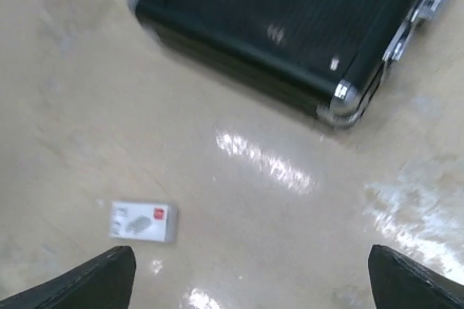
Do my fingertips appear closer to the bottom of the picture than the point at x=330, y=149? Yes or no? yes
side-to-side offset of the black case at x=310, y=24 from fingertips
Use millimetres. right: 40 millimetres
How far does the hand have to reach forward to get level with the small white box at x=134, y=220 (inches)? 4.9 inches
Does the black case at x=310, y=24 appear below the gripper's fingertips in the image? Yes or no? no
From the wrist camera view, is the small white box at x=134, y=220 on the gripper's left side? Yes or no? yes
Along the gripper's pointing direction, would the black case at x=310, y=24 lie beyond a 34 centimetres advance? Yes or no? no
